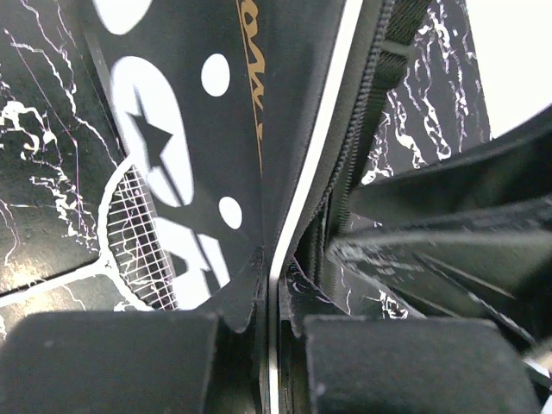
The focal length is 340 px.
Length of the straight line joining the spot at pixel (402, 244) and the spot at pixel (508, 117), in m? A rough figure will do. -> 0.54 metres
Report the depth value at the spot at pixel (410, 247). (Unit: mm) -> Maybe 124 millimetres.
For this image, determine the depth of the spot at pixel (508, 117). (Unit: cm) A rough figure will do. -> It's 53 centimetres away.
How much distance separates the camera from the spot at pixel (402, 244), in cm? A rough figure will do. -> Estimated at 13 centimetres.
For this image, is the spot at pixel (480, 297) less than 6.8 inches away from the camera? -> Yes
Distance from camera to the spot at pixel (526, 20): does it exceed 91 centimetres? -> No
